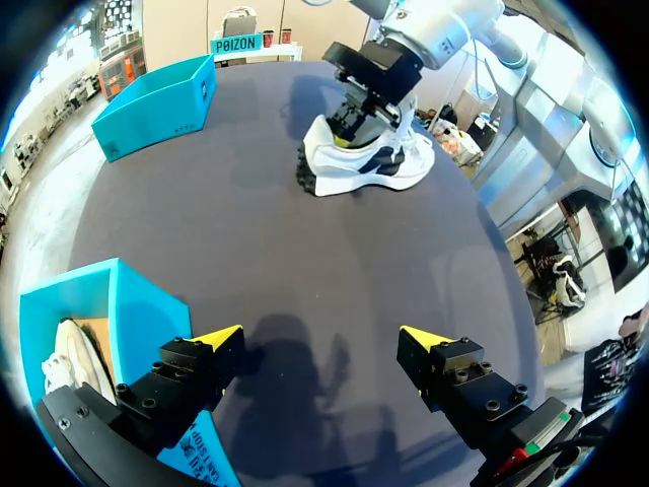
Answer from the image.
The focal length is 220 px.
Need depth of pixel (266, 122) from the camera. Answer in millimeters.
431
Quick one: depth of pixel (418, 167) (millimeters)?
353
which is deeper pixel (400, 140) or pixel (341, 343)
pixel (400, 140)
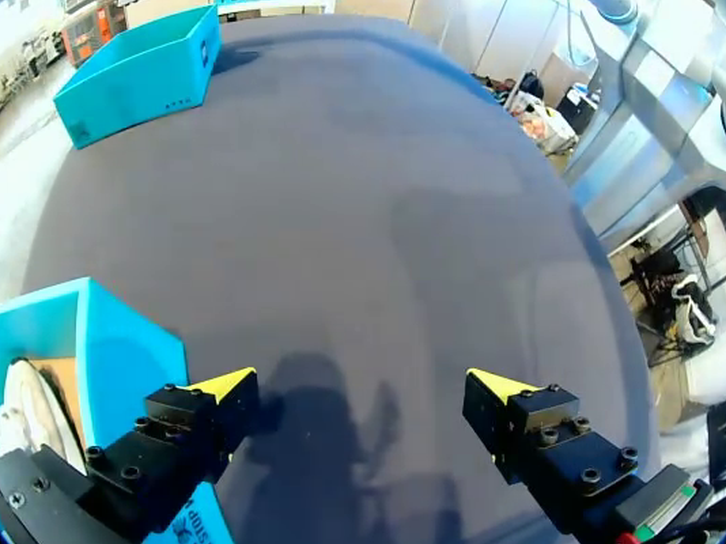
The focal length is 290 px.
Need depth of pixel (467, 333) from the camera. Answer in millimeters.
282
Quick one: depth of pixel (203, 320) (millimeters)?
246
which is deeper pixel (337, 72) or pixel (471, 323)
pixel (337, 72)
